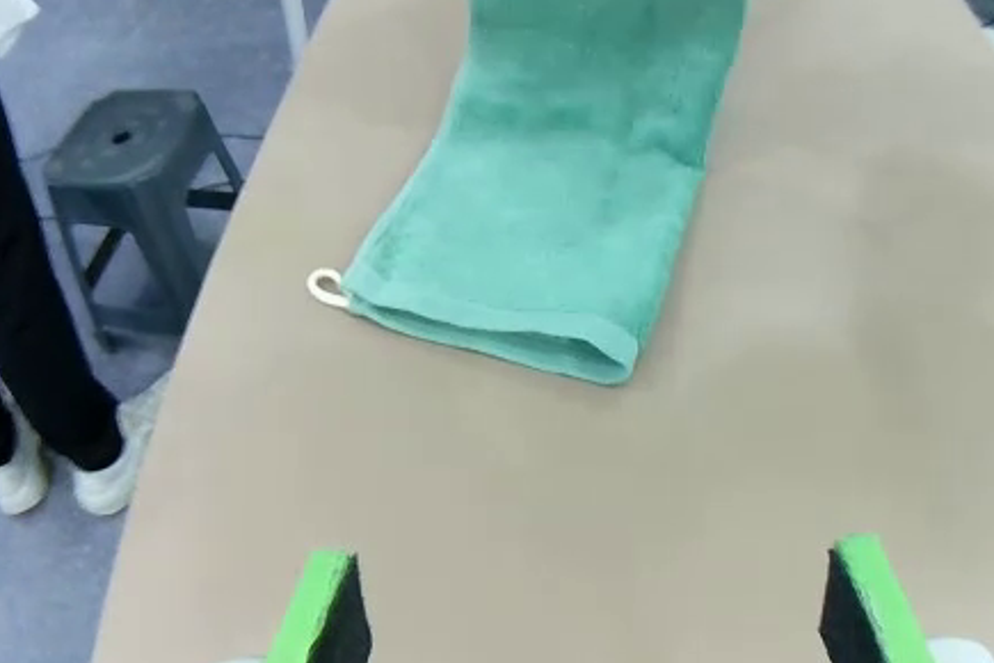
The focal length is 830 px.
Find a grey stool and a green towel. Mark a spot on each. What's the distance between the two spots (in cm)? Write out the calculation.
Grey stool: at (122, 172), depth ≈ 119.0 cm
Green towel: at (528, 243), depth ≈ 48.2 cm
Offset in the image plane ≈ 76.7 cm
Depth offset = 119.0 - 48.2 = 70.8 cm
Total distance = √(offset in the image plane² + depth offset²) = √(76.7² + 70.8²) = 104.4 cm
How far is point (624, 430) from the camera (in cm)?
40.9
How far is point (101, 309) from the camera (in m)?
1.409
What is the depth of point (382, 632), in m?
0.337
